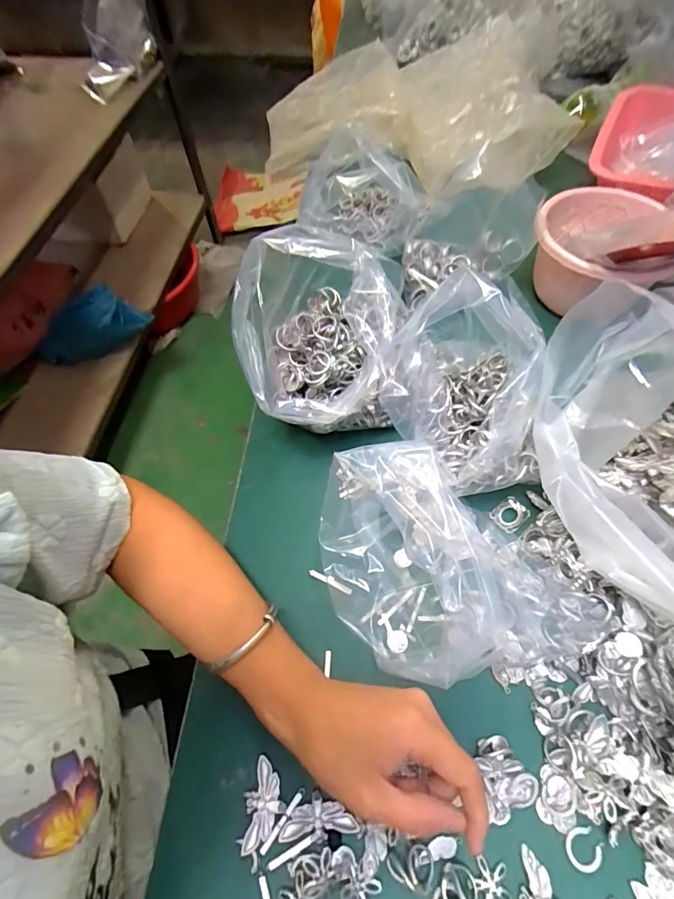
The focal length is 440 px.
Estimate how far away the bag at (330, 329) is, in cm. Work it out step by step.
Endpoints: (316, 229), (316, 433)
Physical span ≈ 17.4 cm
Span in pixels = 433 - 229 = 204 px
Depth = focal length * physical span / span in pixels = 440 * 17.4 / 204 = 37.5 cm
